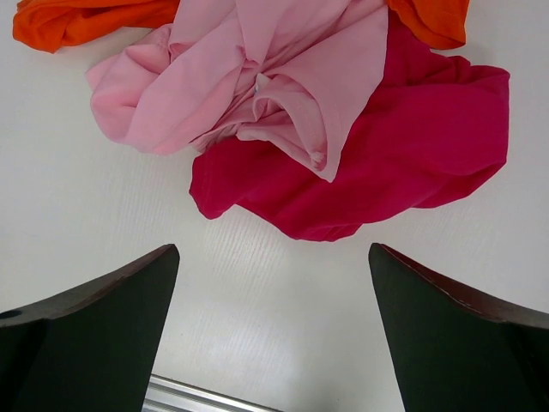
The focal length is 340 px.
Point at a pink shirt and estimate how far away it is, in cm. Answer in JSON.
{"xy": [280, 72], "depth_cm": 26.9}
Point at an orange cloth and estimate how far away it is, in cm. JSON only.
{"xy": [46, 25], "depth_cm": 31.4}
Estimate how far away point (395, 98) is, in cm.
27.5
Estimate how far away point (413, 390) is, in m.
0.104
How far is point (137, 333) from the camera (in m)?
0.108
